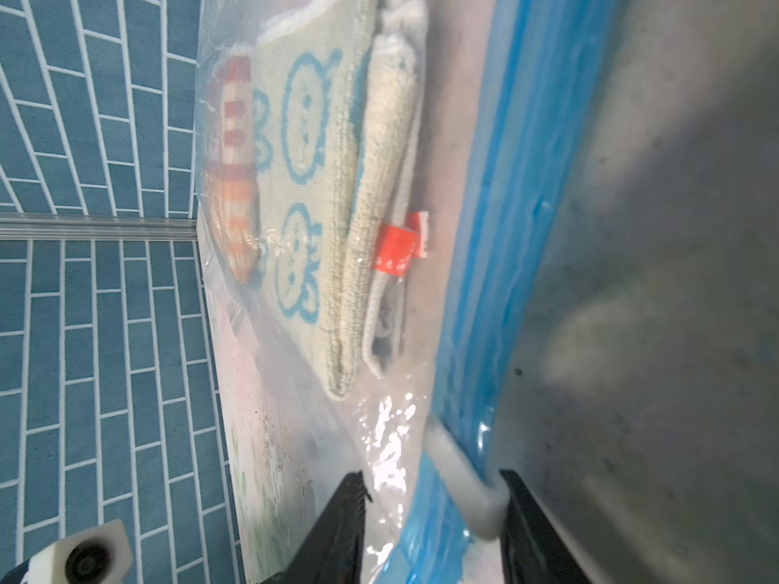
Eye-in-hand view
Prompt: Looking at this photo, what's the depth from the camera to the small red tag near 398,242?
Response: approximately 4.7 inches

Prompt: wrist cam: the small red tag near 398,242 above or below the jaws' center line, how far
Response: up by 1.9 inches

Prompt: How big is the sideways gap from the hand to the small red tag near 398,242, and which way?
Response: left by 0.4 inches

